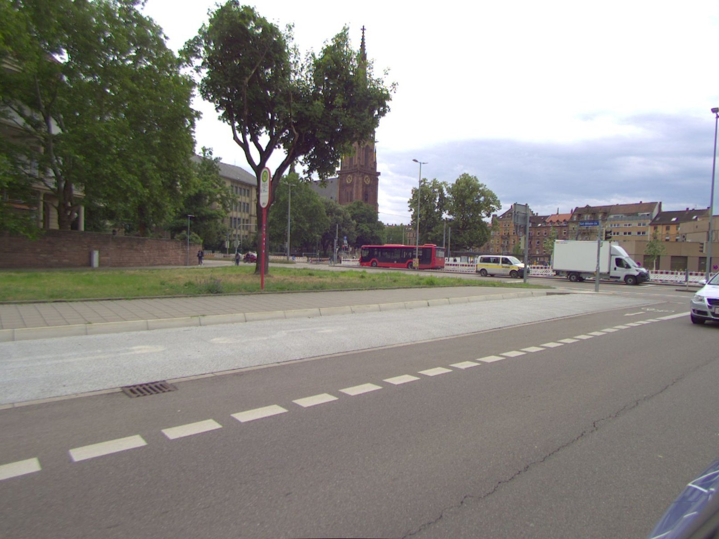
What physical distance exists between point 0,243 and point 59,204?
5.87 m

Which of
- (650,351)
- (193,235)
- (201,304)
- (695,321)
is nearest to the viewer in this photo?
(650,351)

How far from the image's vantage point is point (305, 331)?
874cm

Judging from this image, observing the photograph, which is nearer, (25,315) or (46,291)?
(25,315)

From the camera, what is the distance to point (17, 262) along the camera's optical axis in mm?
24843

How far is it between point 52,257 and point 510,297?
26.7 metres

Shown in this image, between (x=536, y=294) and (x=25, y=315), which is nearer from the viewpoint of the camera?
(x=25, y=315)

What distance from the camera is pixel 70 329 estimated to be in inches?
289

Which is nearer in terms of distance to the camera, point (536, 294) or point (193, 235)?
point (536, 294)

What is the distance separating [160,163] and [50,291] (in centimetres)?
2431

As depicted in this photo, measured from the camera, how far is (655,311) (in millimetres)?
13801

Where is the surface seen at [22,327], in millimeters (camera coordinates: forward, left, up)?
(7025, 5439, -900)

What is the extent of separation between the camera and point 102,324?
7678 mm

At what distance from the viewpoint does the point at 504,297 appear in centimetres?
1605

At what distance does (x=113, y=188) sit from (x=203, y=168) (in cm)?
3319

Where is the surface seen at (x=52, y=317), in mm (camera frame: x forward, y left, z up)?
(7852, 5523, -839)

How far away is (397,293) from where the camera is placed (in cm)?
1479

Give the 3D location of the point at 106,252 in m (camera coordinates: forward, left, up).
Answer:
(31.20, 18.06, 1.18)

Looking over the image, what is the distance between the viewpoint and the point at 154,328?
821cm

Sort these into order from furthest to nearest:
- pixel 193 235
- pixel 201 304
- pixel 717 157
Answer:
pixel 193 235 → pixel 717 157 → pixel 201 304

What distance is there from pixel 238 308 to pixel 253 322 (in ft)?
2.73

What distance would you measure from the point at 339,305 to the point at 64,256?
24.6 meters

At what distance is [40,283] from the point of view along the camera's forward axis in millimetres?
11542
